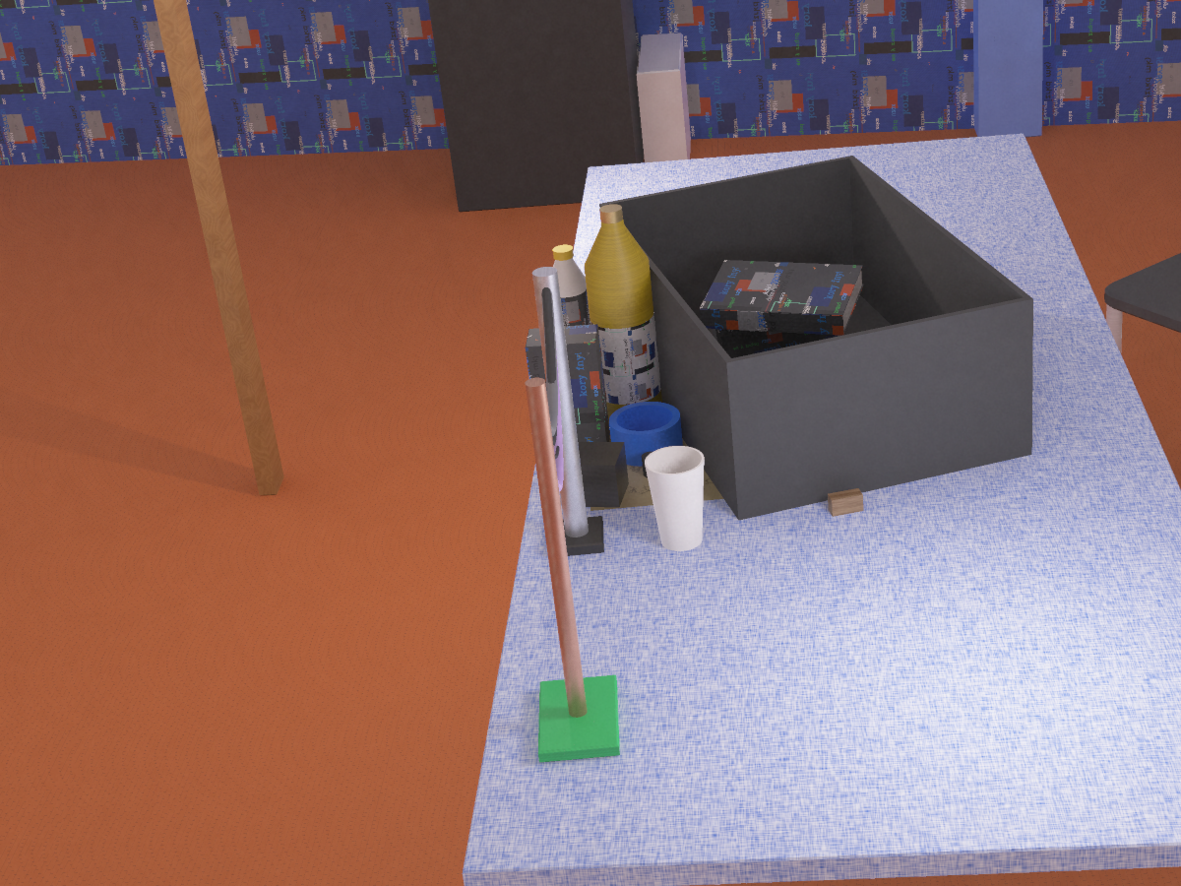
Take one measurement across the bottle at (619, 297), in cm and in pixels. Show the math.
Physical span ≈ 27.8 cm
Endpoints: (609, 205), (631, 403)
Apparent span = √((631 − 609)² + (403 − 205)²) = 199 px
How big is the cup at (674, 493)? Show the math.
Physical span ≈ 12.8 cm
Endpoints: (674, 446), (674, 550)
Apparent span = 550 − 446 = 104 px
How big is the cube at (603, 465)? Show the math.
Physical span ≈ 8.5 cm
Endpoints: (601, 442), (608, 506)
Apparent span = √((608 − 601)² + (506 − 442)²) = 64 px
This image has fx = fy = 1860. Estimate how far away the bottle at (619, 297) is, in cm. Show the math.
Depth = focal length × physical span ÷ apparent span = 1860 × 27.8 ÷ 199 = 259.8 cm
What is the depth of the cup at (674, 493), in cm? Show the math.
Depth = focal length × physical span ÷ apparent span = 1860 × 12.8 ÷ 104 = 228.9 cm
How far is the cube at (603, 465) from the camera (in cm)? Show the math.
Depth = focal length × physical span ÷ apparent span = 1860 × 8.5 ÷ 64 = 247.0 cm
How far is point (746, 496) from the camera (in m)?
2.33
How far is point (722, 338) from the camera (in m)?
2.68
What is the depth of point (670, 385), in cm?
254.9
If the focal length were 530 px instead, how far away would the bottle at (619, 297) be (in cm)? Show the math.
Depth = focal length × physical span ÷ apparent span = 530 × 27.8 ÷ 199 = 74.0 cm
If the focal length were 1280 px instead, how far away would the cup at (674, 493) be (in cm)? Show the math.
Depth = focal length × physical span ÷ apparent span = 1280 × 12.8 ÷ 104 = 157.5 cm
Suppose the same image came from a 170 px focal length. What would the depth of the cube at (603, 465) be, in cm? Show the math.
Depth = focal length × physical span ÷ apparent span = 170 × 8.5 ÷ 64 = 22.6 cm
